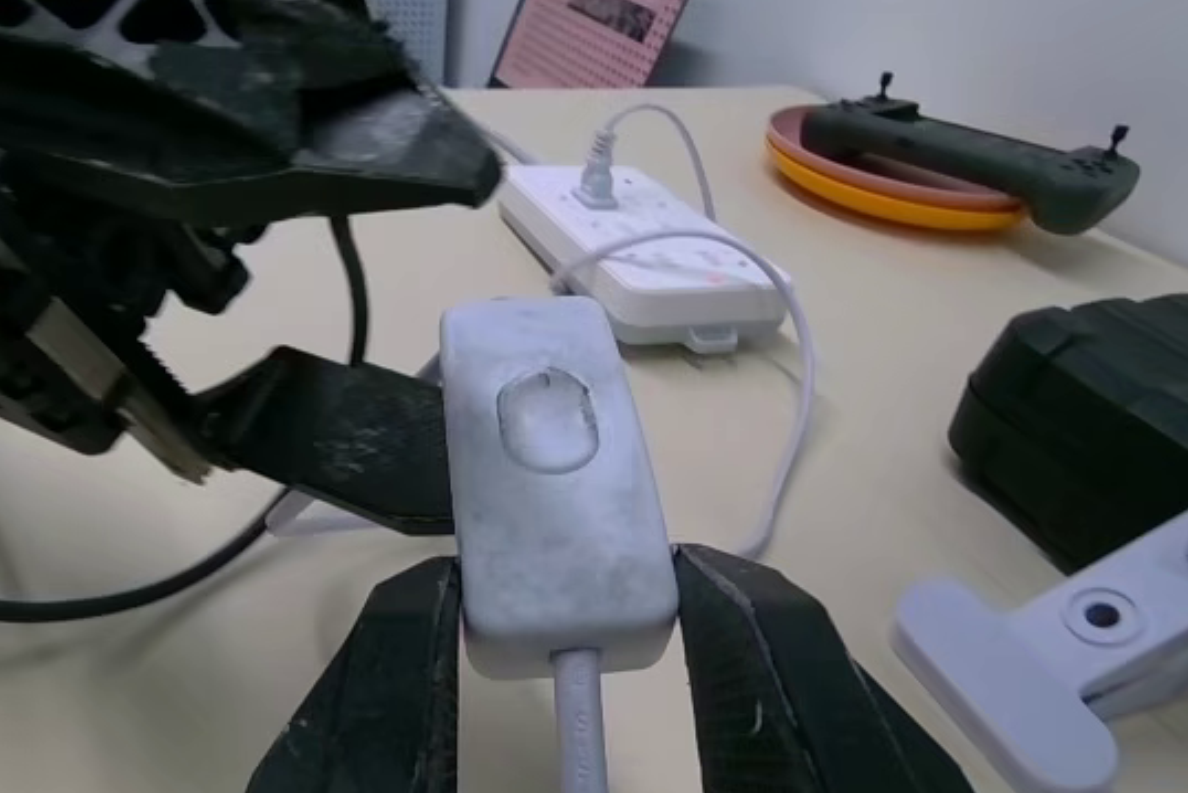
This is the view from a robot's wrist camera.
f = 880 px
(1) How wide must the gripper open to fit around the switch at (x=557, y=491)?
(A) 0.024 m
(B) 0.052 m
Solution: A
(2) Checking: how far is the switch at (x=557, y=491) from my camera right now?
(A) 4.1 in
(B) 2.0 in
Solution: A
